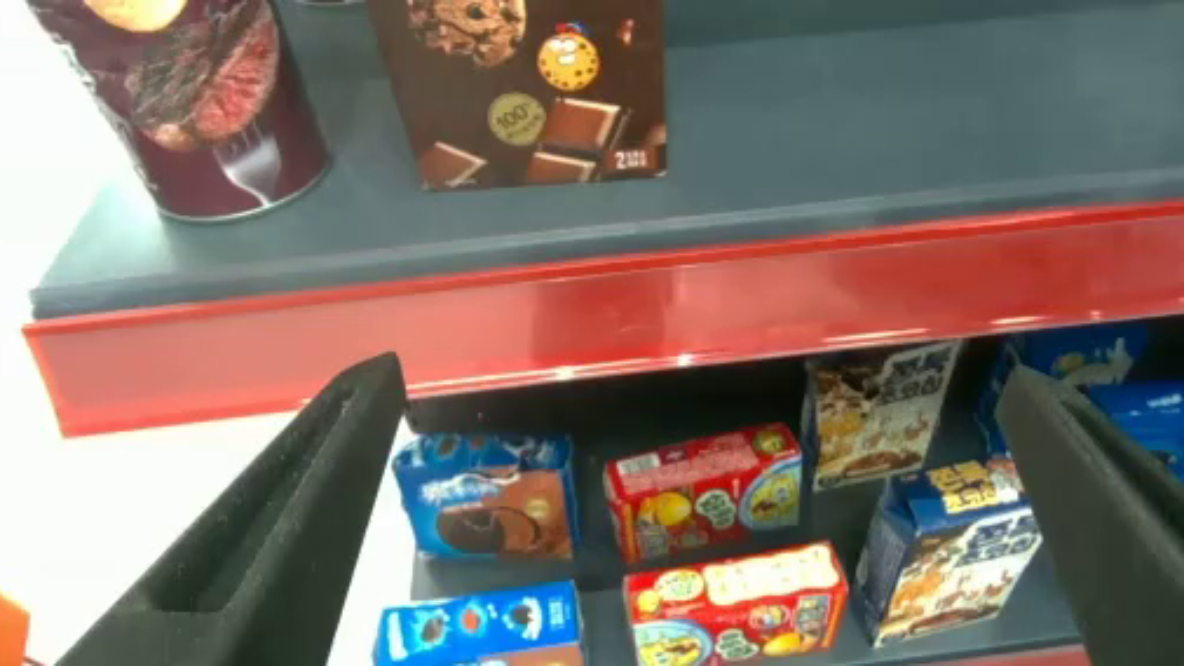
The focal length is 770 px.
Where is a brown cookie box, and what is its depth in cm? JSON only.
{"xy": [519, 90], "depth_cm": 24.8}
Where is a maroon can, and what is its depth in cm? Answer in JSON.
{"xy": [191, 99], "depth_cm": 23.2}
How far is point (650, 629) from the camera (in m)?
0.508
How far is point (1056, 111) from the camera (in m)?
0.289
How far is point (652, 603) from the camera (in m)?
0.507
